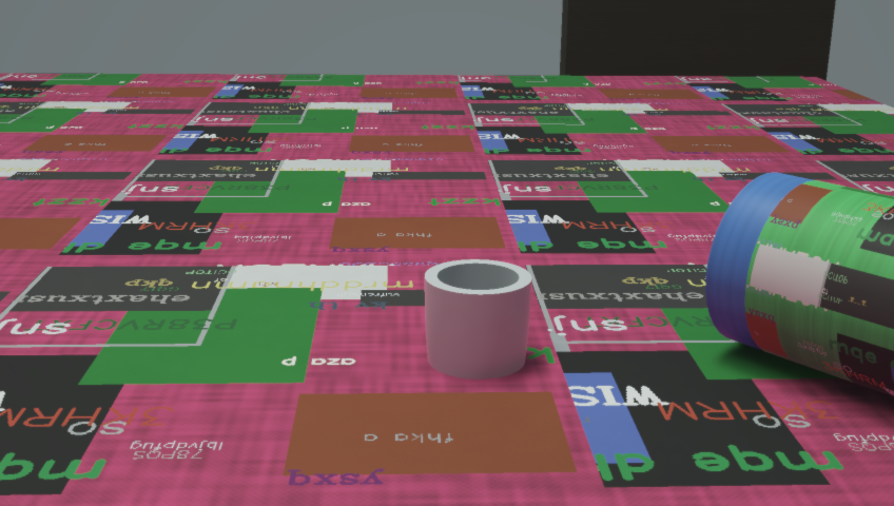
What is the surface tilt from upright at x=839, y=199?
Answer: around 74 degrees
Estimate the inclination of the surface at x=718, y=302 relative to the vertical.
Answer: around 16 degrees
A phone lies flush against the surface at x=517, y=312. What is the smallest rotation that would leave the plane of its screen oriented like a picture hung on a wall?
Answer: around 1 degree
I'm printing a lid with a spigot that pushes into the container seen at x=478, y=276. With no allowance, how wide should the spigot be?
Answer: around 3 cm
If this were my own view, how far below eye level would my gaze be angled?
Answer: around 18 degrees
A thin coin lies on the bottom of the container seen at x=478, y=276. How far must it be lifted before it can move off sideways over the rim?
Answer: around 2 cm
